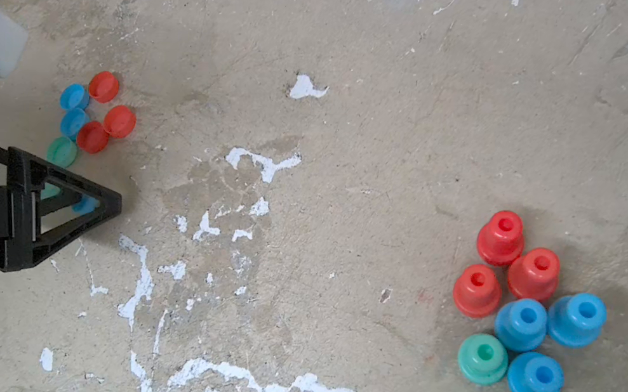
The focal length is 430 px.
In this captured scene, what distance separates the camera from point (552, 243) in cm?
25.2

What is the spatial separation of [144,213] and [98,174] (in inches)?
2.52

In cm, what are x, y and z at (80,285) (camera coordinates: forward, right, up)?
(33.2, -18.1, -6.7)

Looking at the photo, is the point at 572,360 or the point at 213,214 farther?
the point at 213,214

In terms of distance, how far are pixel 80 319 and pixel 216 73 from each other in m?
0.215

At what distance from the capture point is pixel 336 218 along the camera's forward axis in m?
0.297

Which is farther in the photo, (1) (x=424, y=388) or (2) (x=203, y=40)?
(2) (x=203, y=40)

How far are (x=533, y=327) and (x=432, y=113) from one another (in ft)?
0.521

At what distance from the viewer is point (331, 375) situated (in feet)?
0.830

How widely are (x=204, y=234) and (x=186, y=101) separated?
11.9cm

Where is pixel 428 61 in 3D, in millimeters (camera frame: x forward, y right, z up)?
(331, 84, 89)

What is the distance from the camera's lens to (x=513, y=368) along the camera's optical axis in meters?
0.213

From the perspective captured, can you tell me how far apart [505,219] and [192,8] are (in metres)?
0.335

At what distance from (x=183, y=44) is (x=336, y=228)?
22.6 cm

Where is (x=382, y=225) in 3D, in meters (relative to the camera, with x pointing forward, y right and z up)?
(0.286, 0.046, -0.020)

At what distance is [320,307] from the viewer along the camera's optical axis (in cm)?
27.3

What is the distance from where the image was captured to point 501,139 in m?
0.289

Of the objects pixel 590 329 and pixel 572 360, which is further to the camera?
pixel 572 360

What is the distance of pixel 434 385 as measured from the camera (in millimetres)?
235

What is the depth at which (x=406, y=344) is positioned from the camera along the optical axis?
24.9 centimetres

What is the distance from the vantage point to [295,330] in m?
0.271

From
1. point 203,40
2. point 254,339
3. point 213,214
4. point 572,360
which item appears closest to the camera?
point 572,360

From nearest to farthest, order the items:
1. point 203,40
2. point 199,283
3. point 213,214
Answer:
point 199,283 → point 213,214 → point 203,40
